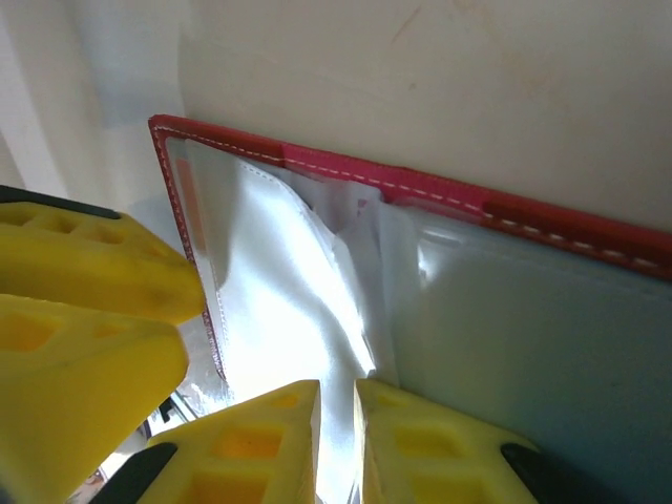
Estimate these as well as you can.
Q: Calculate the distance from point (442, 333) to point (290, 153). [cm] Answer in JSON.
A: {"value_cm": 4.4}
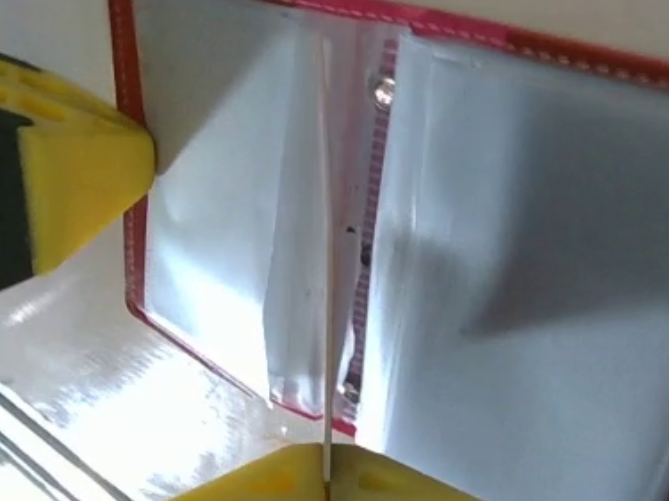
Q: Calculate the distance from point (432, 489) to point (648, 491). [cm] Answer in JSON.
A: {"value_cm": 6.6}
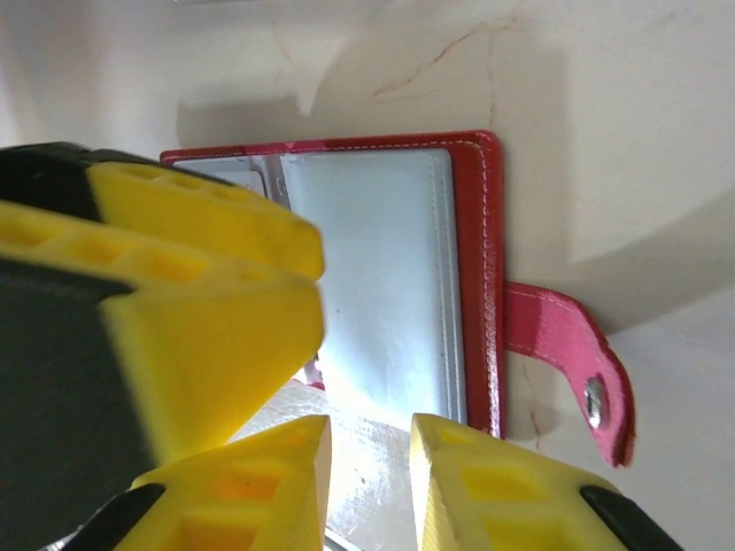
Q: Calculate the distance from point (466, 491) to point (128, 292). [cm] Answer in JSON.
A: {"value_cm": 5.7}
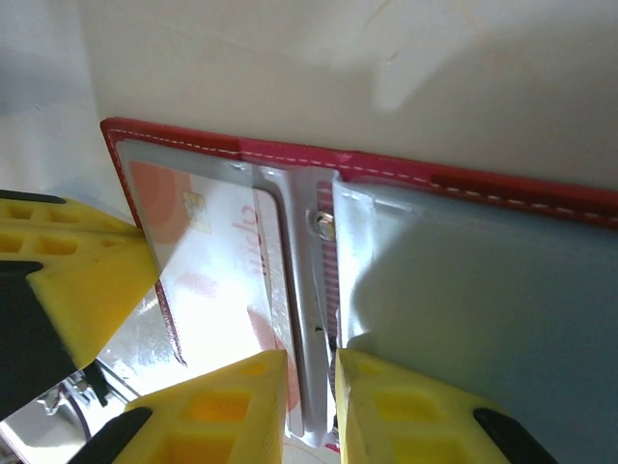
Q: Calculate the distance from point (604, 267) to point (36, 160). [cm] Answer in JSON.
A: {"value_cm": 19.9}
